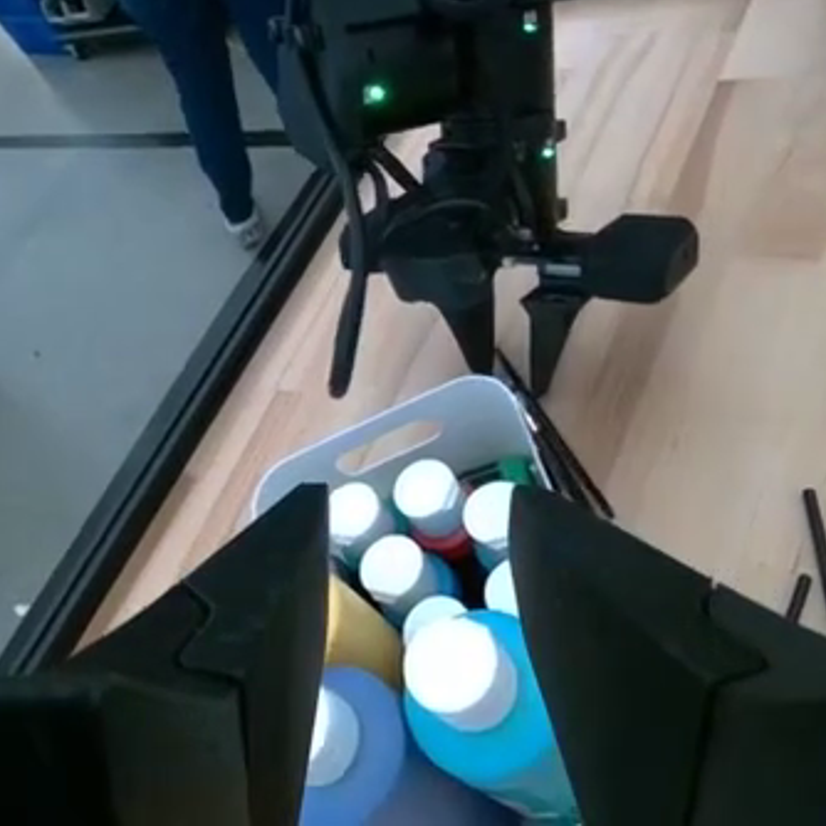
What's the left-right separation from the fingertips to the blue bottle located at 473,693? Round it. right by 0.02 m
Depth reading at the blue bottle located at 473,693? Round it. ~0.21 m
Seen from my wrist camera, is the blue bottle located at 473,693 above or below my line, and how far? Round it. down by 0.09 m
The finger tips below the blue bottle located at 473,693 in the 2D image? no
